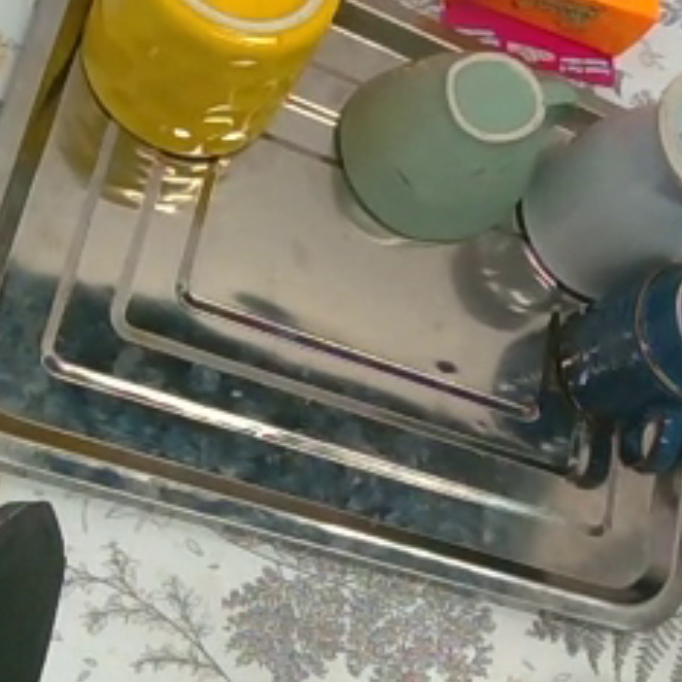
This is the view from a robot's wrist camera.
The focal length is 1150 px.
The green mug near (441, 135) is roughly 8.7 cm across.
The green mug near (441, 135) lies at a distance from the metal tray near (208, 342) of about 13.0 cm.
From the lens, the blue mug near (663, 348) is about 48.2 cm away.
Looking through the camera, the green mug near (441, 135) is about 47.8 cm away.
